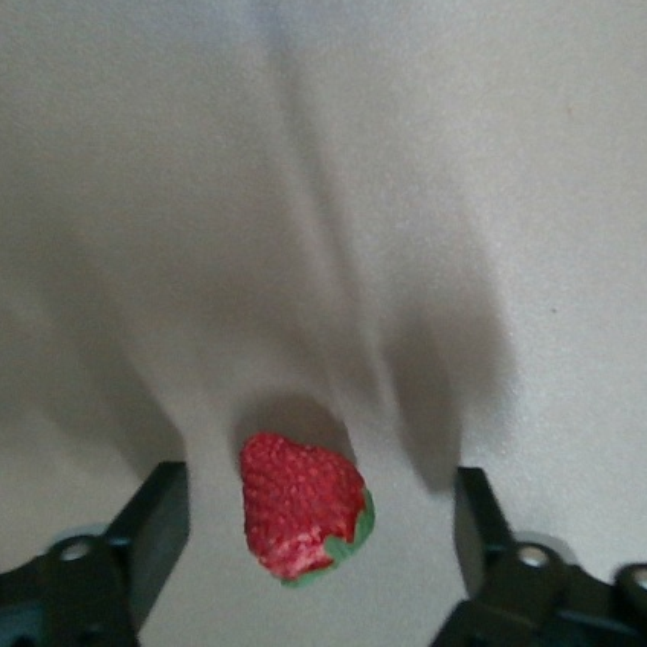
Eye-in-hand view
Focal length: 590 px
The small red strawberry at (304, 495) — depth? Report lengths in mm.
134 mm
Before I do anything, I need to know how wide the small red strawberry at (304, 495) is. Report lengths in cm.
2.9 cm
